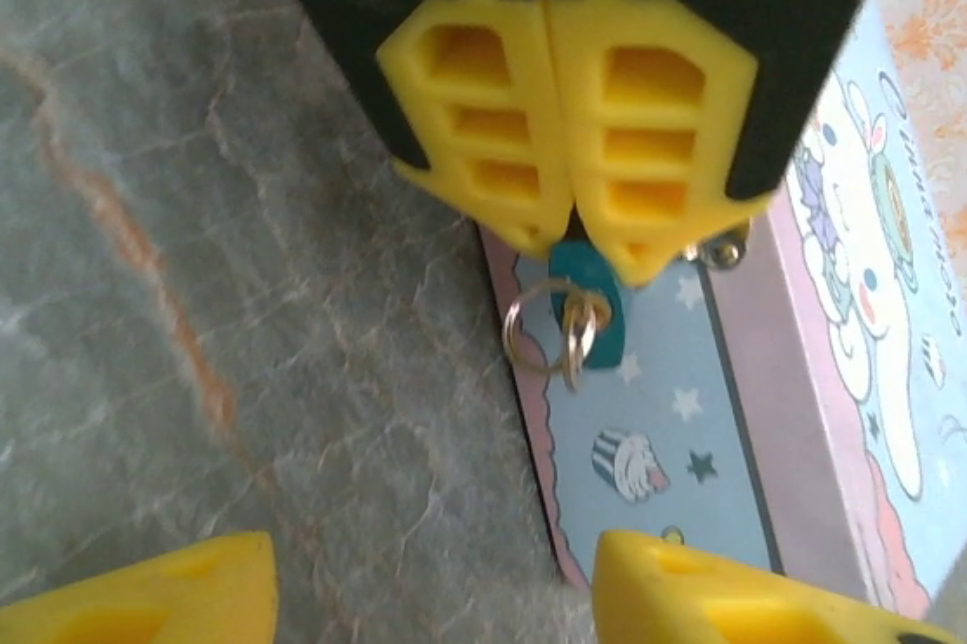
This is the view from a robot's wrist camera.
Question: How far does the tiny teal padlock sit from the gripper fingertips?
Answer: The gap is 0.05 meters.

